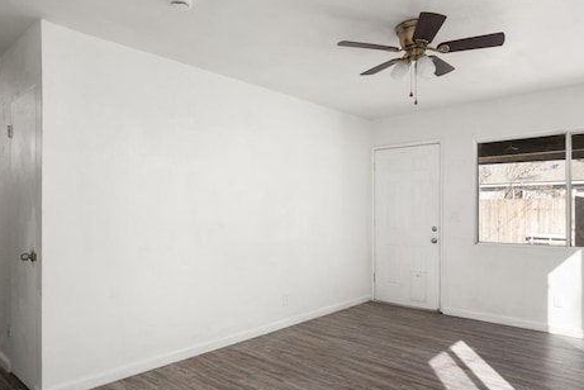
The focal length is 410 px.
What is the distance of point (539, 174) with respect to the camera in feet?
14.5

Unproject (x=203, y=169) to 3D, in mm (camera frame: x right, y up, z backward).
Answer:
(-815, 236, -3904)

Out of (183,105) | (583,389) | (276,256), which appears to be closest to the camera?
(583,389)

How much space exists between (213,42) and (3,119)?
77.1 inches

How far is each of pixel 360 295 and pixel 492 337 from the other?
196 centimetres

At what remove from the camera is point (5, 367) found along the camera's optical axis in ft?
11.4

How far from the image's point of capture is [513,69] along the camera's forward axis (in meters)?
3.71

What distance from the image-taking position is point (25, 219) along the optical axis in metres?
3.17

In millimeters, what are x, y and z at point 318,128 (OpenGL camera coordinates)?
(341, 823, -5161)

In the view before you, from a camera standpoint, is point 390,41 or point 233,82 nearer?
point 390,41

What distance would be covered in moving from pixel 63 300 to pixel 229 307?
59.0 inches

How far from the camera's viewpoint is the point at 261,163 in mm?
4440

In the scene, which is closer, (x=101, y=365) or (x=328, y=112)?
(x=101, y=365)

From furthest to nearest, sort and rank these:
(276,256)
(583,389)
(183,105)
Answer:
1. (276,256)
2. (183,105)
3. (583,389)

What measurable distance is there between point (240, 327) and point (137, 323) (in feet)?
3.57

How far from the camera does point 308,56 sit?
355cm

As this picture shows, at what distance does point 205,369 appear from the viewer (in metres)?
3.42

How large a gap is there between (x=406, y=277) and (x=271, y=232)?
2.12m

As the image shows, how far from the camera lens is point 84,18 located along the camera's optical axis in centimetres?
297

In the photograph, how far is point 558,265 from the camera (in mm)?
4169

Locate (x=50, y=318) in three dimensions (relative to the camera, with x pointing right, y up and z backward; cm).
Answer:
(-167, -86, -294)

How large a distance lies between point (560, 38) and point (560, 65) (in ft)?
2.09

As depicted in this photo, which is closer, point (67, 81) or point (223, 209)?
point (67, 81)
